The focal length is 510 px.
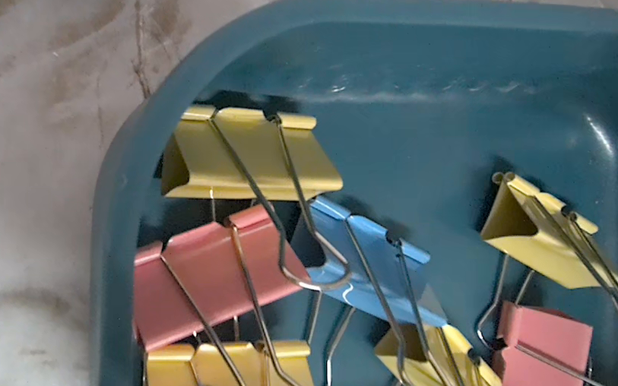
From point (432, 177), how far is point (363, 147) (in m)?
0.03

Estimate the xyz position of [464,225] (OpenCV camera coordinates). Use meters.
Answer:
(0.053, 0.010, 0.225)

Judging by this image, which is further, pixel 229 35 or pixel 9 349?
pixel 9 349

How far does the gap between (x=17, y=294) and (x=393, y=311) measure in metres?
0.12

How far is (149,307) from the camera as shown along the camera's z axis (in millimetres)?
138

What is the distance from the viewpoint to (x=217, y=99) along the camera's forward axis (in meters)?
0.16

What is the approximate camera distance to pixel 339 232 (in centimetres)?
17.8

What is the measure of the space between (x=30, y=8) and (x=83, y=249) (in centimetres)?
6.8

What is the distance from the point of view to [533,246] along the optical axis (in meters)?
0.23

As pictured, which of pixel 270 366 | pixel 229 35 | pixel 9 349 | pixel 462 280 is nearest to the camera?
pixel 229 35

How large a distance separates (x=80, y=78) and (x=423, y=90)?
0.403ft

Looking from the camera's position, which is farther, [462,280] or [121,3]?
[462,280]

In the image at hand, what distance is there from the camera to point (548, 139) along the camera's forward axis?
0.808ft

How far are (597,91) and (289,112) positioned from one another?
13.2 centimetres

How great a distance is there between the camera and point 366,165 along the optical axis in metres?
0.20

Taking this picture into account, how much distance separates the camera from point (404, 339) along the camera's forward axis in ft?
0.63

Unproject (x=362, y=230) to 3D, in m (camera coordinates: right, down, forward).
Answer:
(0.015, 0.011, 0.187)

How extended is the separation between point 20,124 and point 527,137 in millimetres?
195

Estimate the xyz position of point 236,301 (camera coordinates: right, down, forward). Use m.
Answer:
(-0.021, 0.028, 0.148)

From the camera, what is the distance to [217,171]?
0.14 m

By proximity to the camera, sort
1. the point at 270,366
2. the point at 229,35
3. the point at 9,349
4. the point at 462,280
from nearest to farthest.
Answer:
the point at 229,35, the point at 9,349, the point at 270,366, the point at 462,280

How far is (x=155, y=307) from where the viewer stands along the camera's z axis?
0.456 ft

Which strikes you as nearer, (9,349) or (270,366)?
(9,349)
